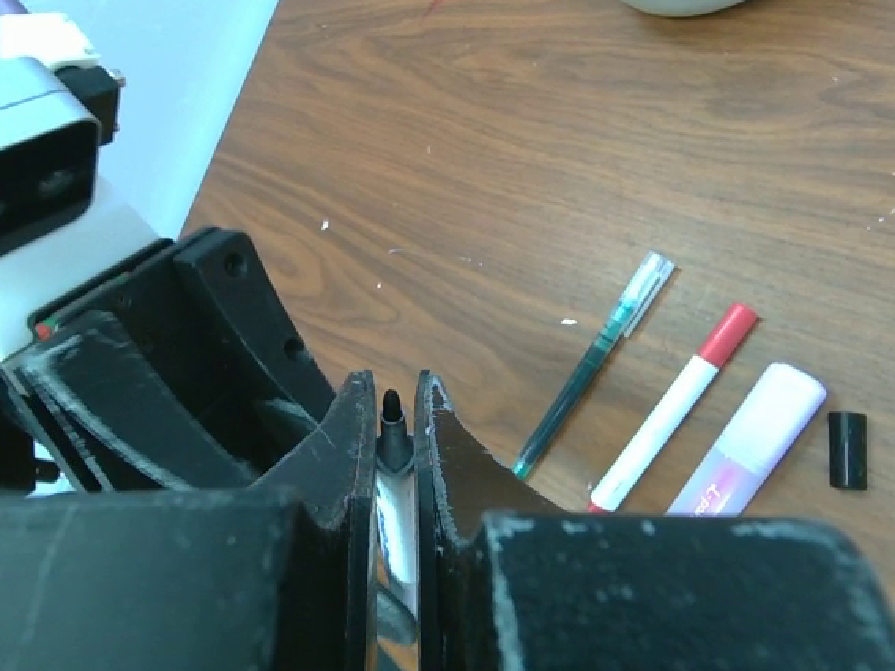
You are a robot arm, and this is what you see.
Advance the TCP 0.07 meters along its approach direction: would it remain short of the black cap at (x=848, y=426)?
no

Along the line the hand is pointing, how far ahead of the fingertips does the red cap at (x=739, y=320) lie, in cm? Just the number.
9.5

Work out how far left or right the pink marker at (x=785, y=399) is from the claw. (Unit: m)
right by 0.159

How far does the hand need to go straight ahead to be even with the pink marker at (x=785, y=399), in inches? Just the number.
2.1

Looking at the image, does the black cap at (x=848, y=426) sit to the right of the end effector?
yes

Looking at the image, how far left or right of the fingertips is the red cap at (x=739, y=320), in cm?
right by 15.4

